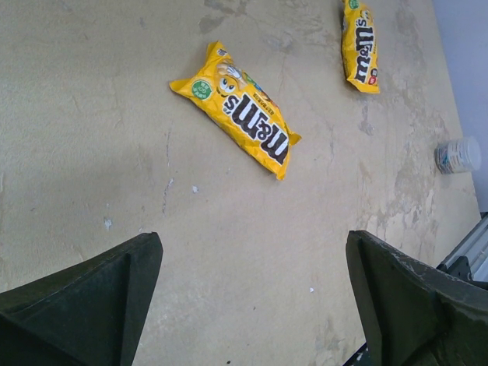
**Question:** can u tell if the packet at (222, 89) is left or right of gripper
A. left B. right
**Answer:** A

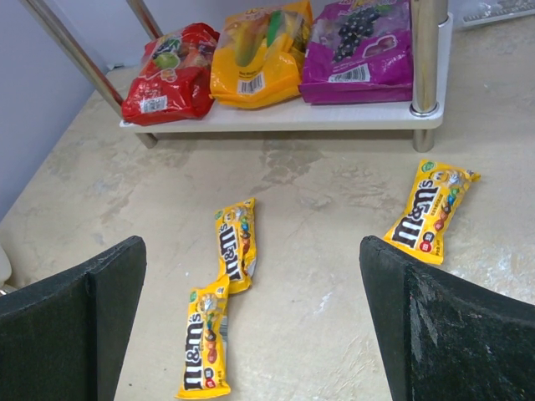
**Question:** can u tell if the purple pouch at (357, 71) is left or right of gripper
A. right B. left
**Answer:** A

